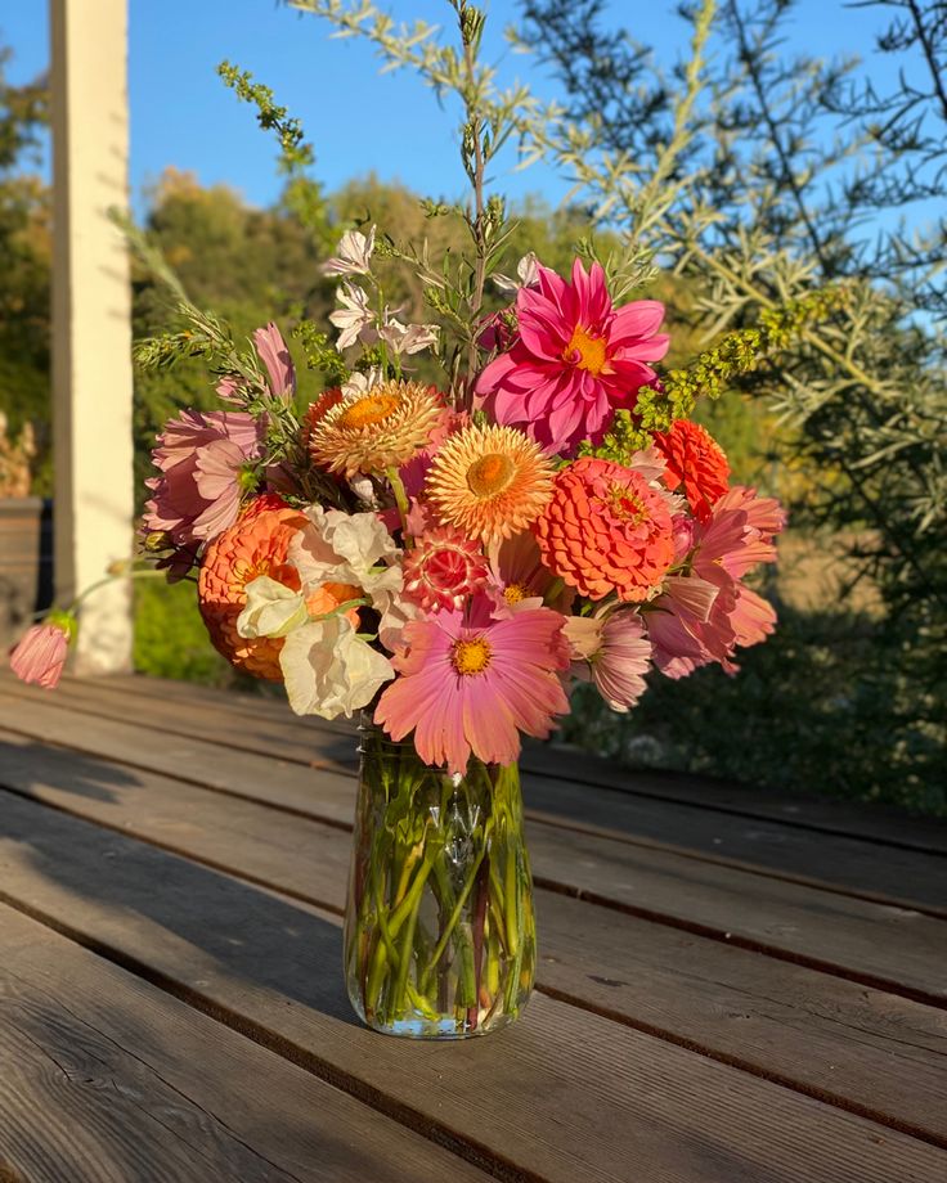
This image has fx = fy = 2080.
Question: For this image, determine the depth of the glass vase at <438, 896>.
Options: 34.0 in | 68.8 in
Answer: 34.0 in

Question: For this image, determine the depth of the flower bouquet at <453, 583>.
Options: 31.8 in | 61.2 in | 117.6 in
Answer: 31.8 in

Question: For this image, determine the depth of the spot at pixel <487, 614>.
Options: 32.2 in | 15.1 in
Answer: 32.2 in

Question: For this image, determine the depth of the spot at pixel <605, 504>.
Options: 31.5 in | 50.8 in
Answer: 31.5 in

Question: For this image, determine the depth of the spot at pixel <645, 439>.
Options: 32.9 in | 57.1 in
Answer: 32.9 in

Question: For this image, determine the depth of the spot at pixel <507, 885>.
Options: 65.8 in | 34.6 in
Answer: 34.6 in

